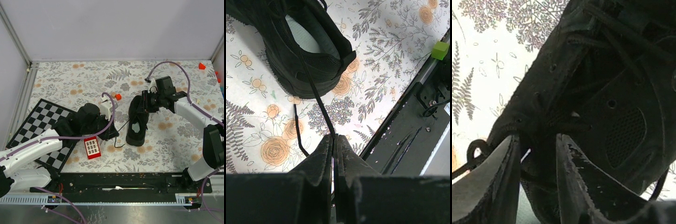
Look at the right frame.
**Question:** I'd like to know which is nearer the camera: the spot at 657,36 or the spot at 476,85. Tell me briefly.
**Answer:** The spot at 657,36, I think.

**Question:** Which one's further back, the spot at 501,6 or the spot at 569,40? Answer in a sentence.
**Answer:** The more distant is the spot at 501,6.

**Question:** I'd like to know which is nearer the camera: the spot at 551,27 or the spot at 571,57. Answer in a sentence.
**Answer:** The spot at 571,57 is the nearer one.

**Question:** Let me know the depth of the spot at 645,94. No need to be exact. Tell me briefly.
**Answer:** About 15 cm from the camera.

